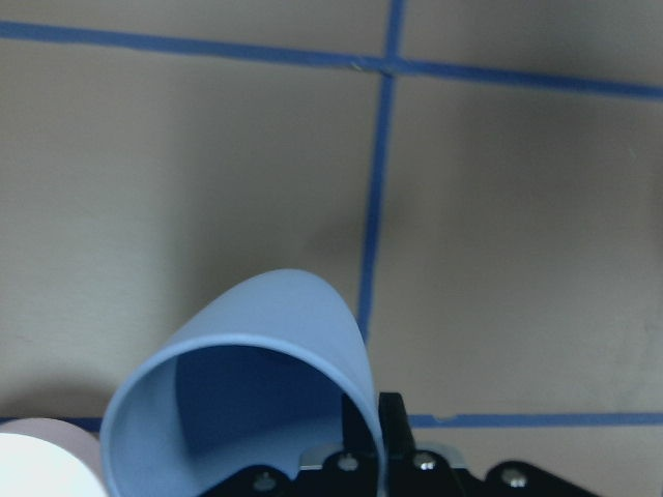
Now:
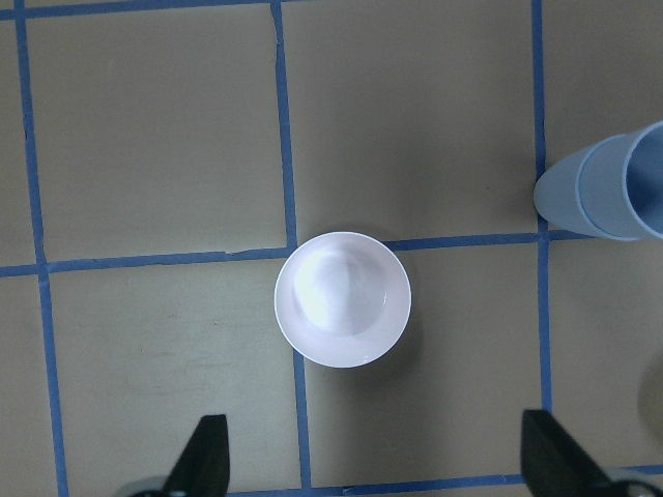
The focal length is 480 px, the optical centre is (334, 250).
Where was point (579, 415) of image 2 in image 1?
out of view
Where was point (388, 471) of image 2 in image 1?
out of view
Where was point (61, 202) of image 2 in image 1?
out of view
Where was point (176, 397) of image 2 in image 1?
out of view
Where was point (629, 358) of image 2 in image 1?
out of view
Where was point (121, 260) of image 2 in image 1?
out of view
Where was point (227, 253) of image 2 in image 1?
out of view
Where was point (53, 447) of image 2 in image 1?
out of view
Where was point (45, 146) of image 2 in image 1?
out of view
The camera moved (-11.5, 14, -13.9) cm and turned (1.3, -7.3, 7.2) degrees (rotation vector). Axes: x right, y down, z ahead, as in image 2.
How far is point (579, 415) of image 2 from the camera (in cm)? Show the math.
Same point in image 1: out of view, so can't triangulate
Depth ≈ 46.8 cm
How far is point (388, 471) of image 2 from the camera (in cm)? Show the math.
Same point in image 1: out of view, so can't triangulate
Depth ≈ 47.0 cm
